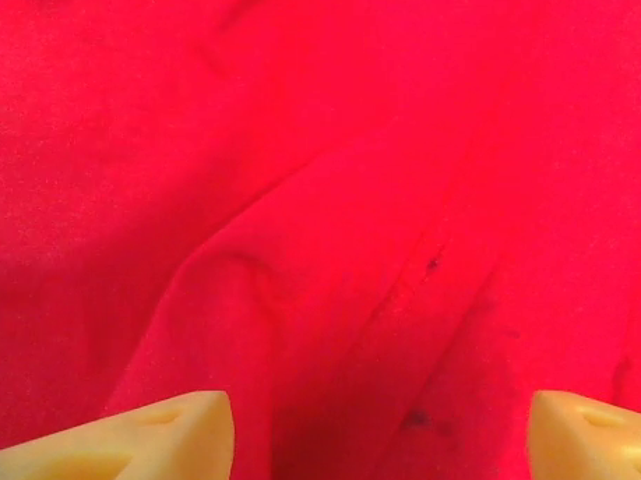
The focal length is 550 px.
The photo places the point at [99, 219] at a depth of 162 mm.
Relative to the camera, the point at [570, 316] sits at a depth of 138 mm.
The point at [236, 250] sits 153 mm from the camera.
The point at [545, 190] sits 144 mm from the camera.
The depth at the point at [404, 175] is 150 mm.
From where the picture was taken, the point at [418, 463] is about 140 mm away.
Going straight from the point at [418, 463] to the point at [570, 316] covers 55 mm.
The point at [99, 219] and the point at [478, 377] sit about 114 mm from each other.
